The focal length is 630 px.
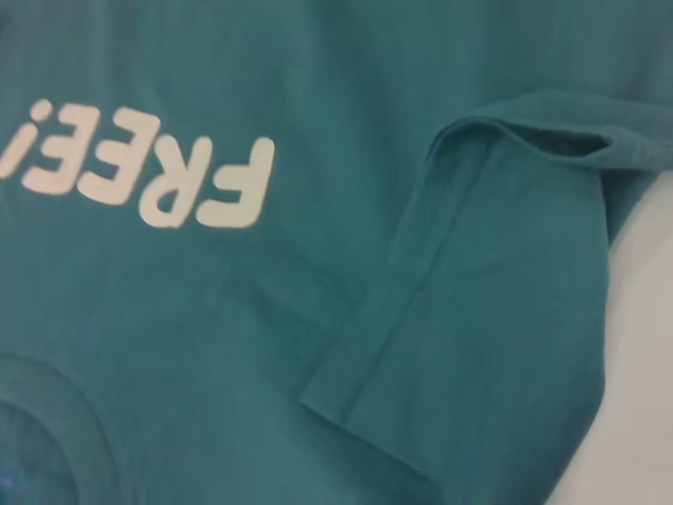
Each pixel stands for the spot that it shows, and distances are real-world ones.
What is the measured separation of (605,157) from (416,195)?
0.251 ft

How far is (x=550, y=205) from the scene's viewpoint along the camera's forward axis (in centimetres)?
26.2

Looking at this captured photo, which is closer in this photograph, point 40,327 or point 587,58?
point 587,58

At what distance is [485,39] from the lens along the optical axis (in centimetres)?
29.3

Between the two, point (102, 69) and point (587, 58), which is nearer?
point (587, 58)

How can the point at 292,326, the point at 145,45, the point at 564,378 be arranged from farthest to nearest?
the point at 145,45 > the point at 292,326 > the point at 564,378

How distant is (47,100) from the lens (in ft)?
1.25

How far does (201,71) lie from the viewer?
1.145 feet

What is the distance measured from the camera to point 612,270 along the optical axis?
0.25m

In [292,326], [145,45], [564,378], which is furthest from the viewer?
[145,45]

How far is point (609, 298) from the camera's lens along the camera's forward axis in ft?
0.80

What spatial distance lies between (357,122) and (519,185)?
8.3 cm

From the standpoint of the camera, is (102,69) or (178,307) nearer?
(178,307)

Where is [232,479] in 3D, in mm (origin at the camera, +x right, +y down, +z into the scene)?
(-45, 92, 265)

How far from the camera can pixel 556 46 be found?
28.0 centimetres

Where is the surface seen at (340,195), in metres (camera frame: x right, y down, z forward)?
(-0.001, -0.028, 0.293)

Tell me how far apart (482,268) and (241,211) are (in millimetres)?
119

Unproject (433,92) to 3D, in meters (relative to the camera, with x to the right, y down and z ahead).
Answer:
(0.042, -0.075, 0.294)

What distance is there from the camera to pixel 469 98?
0.29 meters

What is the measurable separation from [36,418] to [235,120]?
0.17 metres

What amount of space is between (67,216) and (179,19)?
0.13m

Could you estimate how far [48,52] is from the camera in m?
0.40

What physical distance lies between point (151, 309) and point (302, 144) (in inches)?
4.26
